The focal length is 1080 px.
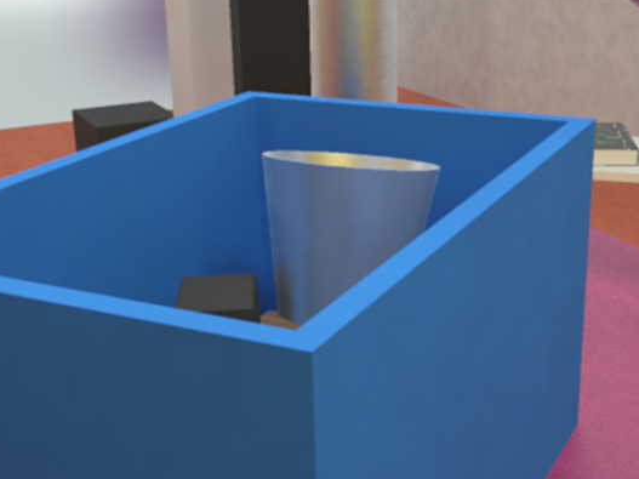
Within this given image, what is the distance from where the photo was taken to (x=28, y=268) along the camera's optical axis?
46.2cm

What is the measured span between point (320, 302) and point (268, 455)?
189 millimetres

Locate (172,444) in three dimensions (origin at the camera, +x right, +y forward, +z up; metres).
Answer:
(-0.043, 0.317, -0.060)

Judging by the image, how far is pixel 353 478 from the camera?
1.045ft

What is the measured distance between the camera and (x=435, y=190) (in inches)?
22.62

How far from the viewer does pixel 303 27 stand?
2.600m

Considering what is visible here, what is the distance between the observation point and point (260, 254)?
2.089ft

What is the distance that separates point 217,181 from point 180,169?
37 mm

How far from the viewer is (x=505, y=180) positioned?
1.422 feet

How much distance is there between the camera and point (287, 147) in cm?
60.9

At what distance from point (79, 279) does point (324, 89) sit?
0.273m

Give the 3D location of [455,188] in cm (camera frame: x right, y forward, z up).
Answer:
(7.1, 56.9, 2.7)

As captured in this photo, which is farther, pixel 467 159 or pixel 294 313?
pixel 467 159

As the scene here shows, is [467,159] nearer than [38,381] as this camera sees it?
No

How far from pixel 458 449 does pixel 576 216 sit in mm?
165

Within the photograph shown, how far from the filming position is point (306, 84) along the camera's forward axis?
2645 mm

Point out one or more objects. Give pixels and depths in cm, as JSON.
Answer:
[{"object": "cup", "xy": [338, 221], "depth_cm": 47.4}]

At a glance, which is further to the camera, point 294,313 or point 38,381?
point 294,313
